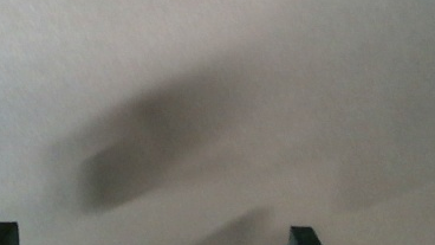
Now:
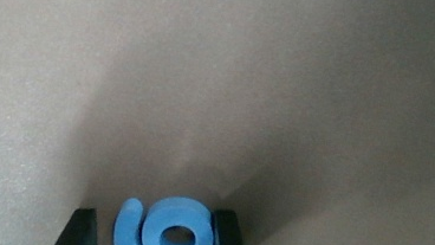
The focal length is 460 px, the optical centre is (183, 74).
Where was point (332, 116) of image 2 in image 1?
out of view
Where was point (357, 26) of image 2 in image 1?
out of view
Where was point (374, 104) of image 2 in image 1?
out of view
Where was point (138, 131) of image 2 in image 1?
[299, 191]
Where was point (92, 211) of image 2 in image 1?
on the gripper
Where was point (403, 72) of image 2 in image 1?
out of view
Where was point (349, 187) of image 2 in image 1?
out of view
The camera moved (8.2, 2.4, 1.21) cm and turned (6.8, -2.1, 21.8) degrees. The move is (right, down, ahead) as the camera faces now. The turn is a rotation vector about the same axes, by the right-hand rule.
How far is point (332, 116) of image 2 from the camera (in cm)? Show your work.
In image 1: out of view, so can't triangulate
Depth by eye ≈ 15.2 cm
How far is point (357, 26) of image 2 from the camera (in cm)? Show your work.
In image 1: out of view, so can't triangulate
Depth by eye ≈ 14.9 cm
